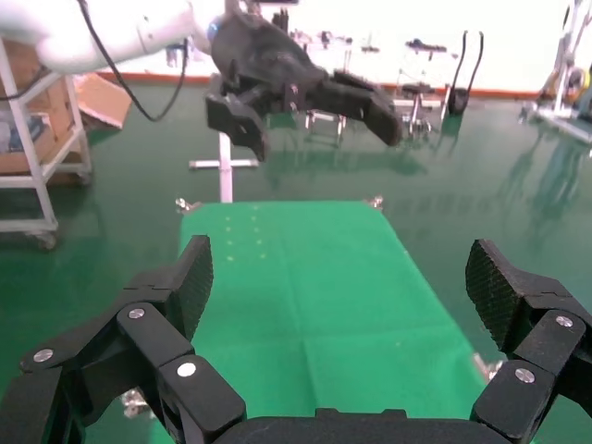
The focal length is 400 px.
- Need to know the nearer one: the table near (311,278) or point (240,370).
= point (240,370)
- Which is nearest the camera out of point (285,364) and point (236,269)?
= point (285,364)
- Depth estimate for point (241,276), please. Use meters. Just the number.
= 1.064
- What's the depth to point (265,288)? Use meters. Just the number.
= 1.018
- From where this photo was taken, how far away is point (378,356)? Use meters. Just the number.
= 0.829
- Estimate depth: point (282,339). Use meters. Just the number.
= 0.877
